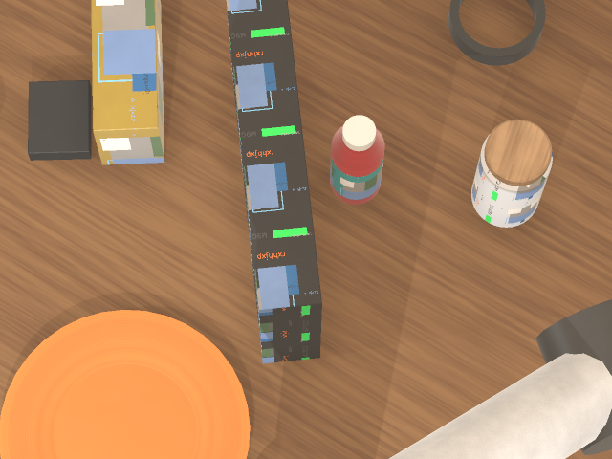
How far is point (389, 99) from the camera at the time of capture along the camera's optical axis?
6.721 feet

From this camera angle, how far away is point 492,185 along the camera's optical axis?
1.910 meters

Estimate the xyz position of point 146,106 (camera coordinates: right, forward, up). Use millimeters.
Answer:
(-147, 1942, 113)

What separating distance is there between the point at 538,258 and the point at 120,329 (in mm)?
401

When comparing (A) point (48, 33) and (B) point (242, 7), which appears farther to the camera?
(A) point (48, 33)

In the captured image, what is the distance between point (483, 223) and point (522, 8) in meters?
0.226

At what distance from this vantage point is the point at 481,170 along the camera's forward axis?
1.917 meters

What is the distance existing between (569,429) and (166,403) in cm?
46.2

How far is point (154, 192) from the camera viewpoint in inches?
79.53

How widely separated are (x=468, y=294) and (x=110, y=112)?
377 millimetres

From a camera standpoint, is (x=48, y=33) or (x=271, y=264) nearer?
(x=271, y=264)

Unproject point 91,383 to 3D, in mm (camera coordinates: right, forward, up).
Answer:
(-200, 1961, -144)

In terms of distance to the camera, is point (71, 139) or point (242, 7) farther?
point (71, 139)

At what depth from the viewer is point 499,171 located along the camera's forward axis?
74.16 inches

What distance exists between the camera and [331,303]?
6.523 ft

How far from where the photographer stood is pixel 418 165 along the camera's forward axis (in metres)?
2.029

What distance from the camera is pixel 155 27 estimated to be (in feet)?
6.447
